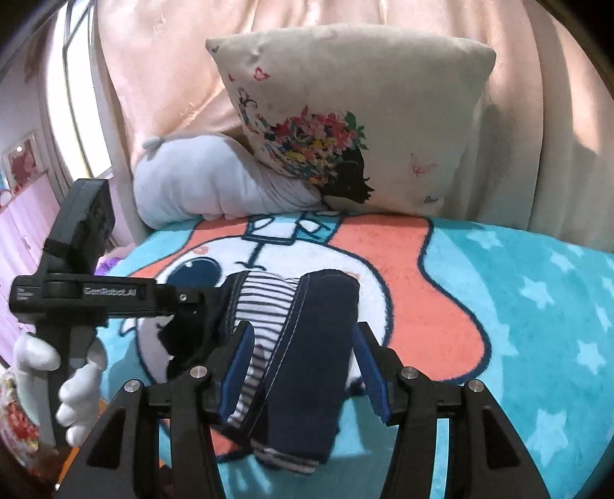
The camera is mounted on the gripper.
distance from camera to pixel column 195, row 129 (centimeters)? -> It's about 38.3 cm away.
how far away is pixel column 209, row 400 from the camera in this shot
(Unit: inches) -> It's roughly 2.5 in from the lens.
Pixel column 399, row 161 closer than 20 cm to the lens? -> no
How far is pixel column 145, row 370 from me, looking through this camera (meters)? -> The camera is 0.200 m from pixel column 145, row 370.
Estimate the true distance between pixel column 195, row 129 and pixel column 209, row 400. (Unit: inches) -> Approximately 19.1 in.
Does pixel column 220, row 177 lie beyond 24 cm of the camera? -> yes
